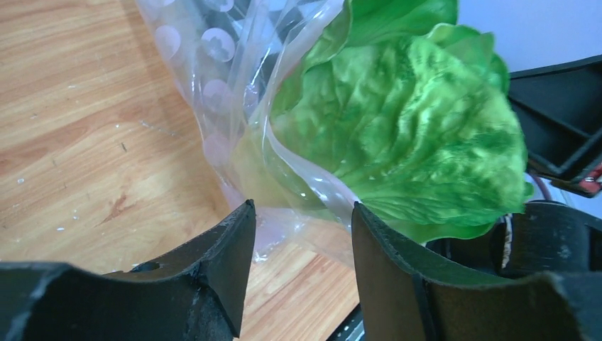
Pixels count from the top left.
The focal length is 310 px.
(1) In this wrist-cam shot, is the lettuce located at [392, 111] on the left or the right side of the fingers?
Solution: Right for the lettuce located at [392, 111].
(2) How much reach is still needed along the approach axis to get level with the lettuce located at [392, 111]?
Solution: Something like 0.043 m.
